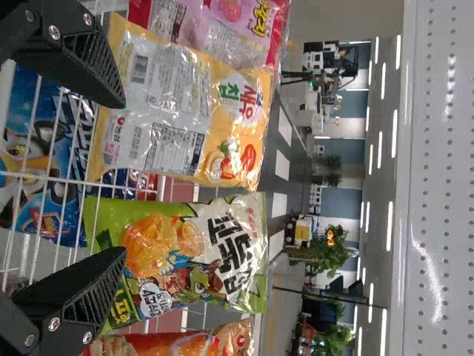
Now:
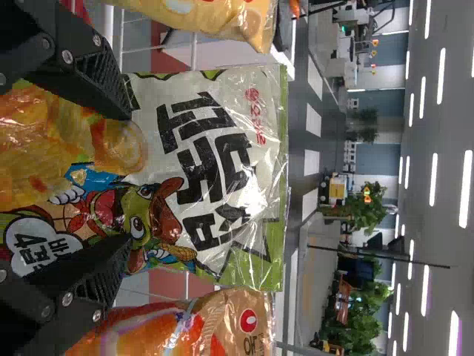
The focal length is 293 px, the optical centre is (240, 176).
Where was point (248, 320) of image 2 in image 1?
[240, 340]
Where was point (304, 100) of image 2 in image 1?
[274, 147]
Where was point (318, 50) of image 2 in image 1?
[289, 102]
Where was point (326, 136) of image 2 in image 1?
[293, 180]
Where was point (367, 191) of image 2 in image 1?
[331, 234]
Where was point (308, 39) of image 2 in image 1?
[280, 94]
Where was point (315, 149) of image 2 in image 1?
[283, 192]
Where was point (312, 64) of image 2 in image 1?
[283, 114]
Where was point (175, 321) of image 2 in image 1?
[204, 339]
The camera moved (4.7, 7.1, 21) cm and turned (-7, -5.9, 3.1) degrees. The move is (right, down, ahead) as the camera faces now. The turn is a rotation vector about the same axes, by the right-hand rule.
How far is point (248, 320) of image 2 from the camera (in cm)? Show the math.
Same point in image 1: (240, 340)
Lens distortion: small
Corrected for the turn = (240, 340) rotated by (7, 5.9, -3.1) degrees = (277, 296)
Disparity in x = 277 - 248 = 29 px
Pixels from centre = 277 - 240 = 37 px
Depth = (focal length · move right - pixels from centre · move ahead) / disparity = (293 · 4.7 - 37 · 21) / 29 = (1377.1 - 777) / 29 = 600.1 / 29 = 20.7 cm
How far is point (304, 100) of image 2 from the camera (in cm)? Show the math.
Same point in image 1: (274, 147)
Lens distortion: small
Corrected for the turn = (274, 147) rotated by (7, 5.9, -3.1) degrees = (303, 107)
Disparity in y = 107 - 100 = 7 px, too small to triangulate
Depth by eye ≈ 525.1 cm
